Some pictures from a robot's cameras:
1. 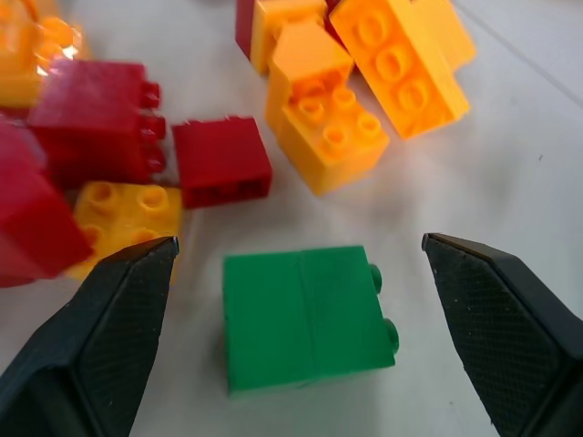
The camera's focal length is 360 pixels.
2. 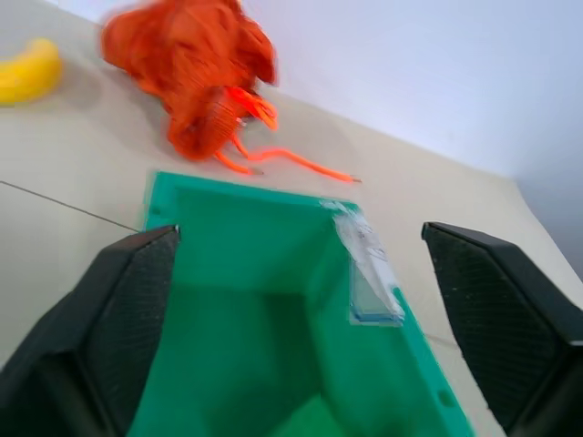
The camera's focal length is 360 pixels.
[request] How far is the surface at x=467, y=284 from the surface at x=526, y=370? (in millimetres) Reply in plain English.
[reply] roughly 21 mm
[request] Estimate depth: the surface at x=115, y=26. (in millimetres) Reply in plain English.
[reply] It's about 384 mm away.
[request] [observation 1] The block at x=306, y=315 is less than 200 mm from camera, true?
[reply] Yep.
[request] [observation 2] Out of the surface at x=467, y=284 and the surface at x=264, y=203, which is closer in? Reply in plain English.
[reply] The surface at x=467, y=284.
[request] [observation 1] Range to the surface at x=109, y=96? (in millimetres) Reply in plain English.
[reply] Depth: 111 mm.
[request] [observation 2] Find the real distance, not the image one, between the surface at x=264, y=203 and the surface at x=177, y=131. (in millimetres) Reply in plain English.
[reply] approx 184 mm
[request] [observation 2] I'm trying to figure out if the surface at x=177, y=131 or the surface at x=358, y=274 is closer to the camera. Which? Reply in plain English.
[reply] Should be the surface at x=358, y=274.
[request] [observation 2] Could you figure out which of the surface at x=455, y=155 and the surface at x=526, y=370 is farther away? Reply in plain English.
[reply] The surface at x=455, y=155 is the farther one.
